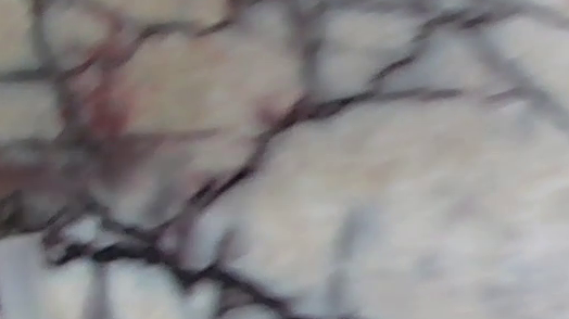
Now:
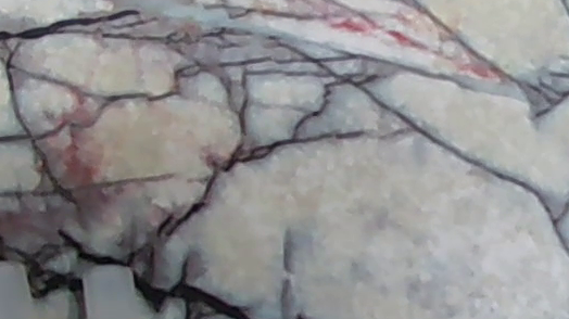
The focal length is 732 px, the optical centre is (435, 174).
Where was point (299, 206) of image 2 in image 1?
[368, 181]
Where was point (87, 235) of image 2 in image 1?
[113, 199]
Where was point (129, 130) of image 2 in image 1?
[170, 71]
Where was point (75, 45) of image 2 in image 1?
out of view
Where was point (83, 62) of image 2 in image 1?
out of view
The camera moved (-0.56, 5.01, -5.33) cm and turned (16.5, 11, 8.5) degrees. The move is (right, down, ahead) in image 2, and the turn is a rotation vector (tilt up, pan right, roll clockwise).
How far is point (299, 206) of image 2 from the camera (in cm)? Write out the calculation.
Same point in image 1: (368, 181)
Lens distortion: small
With the camera's turn undone = (368, 181) rotated by (-16.5, -11, -8.5) degrees = (233, 425)
Parallax in y = 425 - 206 = 219 px
Pixels from centre = 425 - 174 = 251 px
Depth = (focal length * move down - pixels from centre * move ahead) / parallax = (732 * 5.01 - 251 * (-5.33)) / 219 = (3667.32 - (-1337.83)) / 219 = 5005.15 / 219 = 22.9 cm
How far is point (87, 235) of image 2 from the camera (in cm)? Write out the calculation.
Same point in image 1: (113, 199)
Lens distortion: too large to triangulate
Depth by eye ≈ 20.2 cm
